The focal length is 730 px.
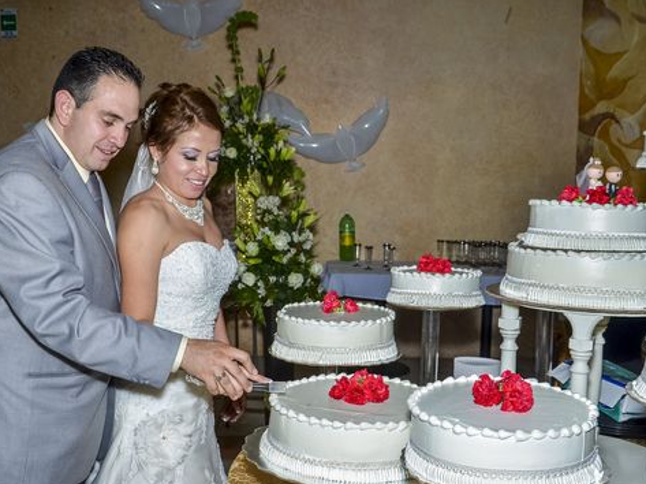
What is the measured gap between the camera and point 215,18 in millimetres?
7404

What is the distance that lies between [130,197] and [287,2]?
5.18 m

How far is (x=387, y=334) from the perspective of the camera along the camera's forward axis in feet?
9.05

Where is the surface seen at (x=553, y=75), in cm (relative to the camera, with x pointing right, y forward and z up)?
(240, 768, 172)

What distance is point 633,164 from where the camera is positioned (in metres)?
7.56

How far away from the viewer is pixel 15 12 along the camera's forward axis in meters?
7.36

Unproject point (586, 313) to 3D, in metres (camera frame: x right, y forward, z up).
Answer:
(0.81, 2.23, -0.22)

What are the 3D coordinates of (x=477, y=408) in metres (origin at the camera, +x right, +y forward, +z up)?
(0.35, 1.63, -0.37)

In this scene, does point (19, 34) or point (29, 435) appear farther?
point (19, 34)

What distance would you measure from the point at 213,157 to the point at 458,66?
5396 mm

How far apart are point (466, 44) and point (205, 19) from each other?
2.66 meters

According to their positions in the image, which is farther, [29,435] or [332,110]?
[332,110]

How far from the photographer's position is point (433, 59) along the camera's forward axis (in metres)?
7.59

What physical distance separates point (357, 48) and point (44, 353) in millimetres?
6059

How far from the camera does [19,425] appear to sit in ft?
6.55

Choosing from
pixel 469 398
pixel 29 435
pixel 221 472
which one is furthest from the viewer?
pixel 221 472

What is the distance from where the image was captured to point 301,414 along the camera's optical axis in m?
1.80

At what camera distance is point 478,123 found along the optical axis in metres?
7.66

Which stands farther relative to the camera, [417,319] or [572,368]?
[417,319]

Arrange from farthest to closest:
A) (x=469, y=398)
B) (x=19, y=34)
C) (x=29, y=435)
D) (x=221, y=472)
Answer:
1. (x=19, y=34)
2. (x=221, y=472)
3. (x=29, y=435)
4. (x=469, y=398)

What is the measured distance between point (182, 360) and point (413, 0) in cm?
627

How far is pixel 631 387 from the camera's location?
1831mm

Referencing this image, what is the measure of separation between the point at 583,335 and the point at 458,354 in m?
5.56
